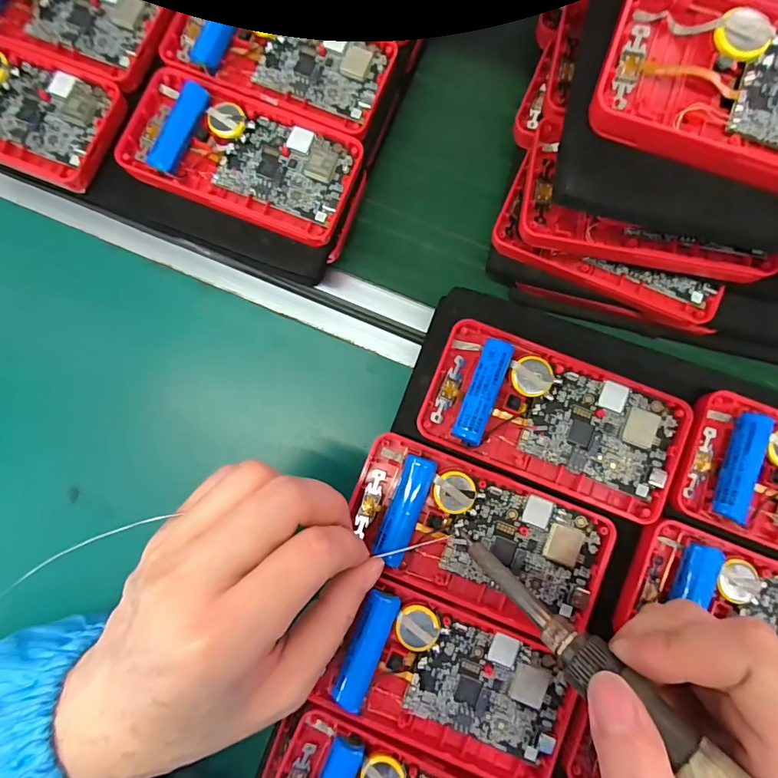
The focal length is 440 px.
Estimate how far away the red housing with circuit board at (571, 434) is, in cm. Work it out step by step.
Edge pixels: (433, 373), (676, 468)
Real span ≈ 12.5 cm
Span in pixels = √((676 - 433)² + (468 - 373)²) = 261 px
Distance from the camera = focal length · real span / span in pixels = 440 · 12.5 / 261 = 21.1 cm
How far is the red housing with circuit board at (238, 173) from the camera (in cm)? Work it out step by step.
Edge pixels: (130, 115), (351, 200)
Real span ≈ 12.6 cm
Span in pixels = √((351 - 130)² + (200 - 115)²) = 237 px
Distance from the camera = focal length · real span / span in pixels = 440 · 12.6 / 237 = 23.4 cm
